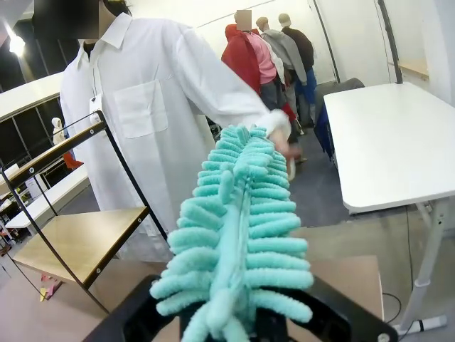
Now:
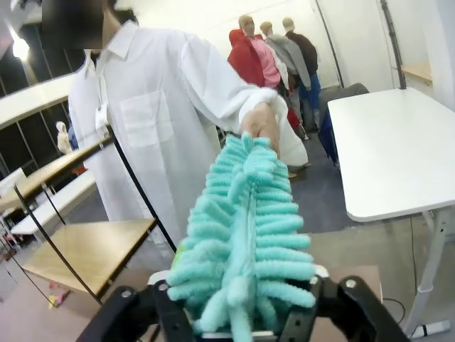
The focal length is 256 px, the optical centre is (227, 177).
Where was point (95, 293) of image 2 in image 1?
[83, 281]
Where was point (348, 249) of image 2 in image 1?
[343, 243]
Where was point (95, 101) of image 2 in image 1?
[89, 92]
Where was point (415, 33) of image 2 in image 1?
[412, 30]
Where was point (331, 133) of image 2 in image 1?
[327, 128]
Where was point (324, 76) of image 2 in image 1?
[320, 72]
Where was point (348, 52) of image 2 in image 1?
[344, 48]
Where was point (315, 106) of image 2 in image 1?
[311, 101]
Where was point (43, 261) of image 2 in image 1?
[34, 252]
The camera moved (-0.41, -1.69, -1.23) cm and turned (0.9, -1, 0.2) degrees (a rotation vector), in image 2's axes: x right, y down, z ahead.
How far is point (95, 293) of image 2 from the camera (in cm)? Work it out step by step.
Same point in image 1: (83, 281)
Lens distortion: too large to triangulate
Estimated depth ≈ 32.9 cm
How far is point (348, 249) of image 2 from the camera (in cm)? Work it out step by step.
Same point in image 1: (343, 243)
Lens distortion: too large to triangulate
Estimated depth ≈ 143.6 cm
